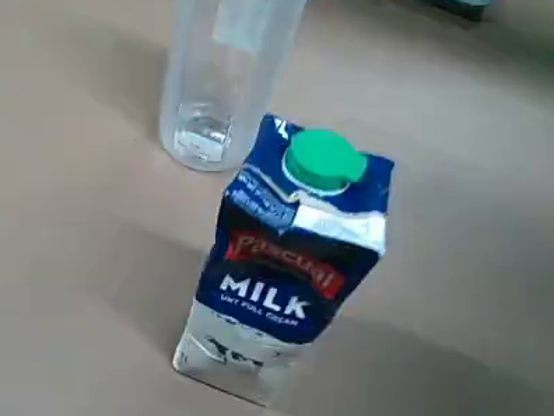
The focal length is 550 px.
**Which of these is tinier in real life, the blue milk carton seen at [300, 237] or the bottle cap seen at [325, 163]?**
The bottle cap.

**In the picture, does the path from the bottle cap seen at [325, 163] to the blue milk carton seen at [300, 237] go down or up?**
Down.

